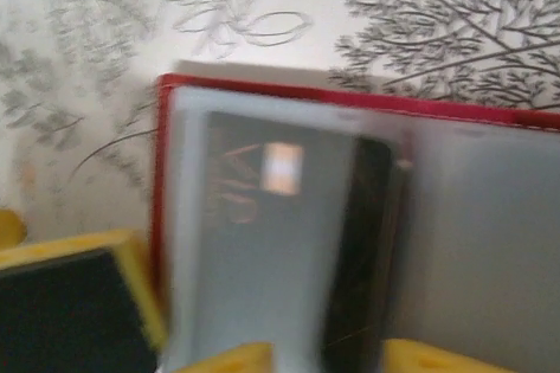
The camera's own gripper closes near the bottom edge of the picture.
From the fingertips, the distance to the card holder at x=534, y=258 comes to 0.044 m.
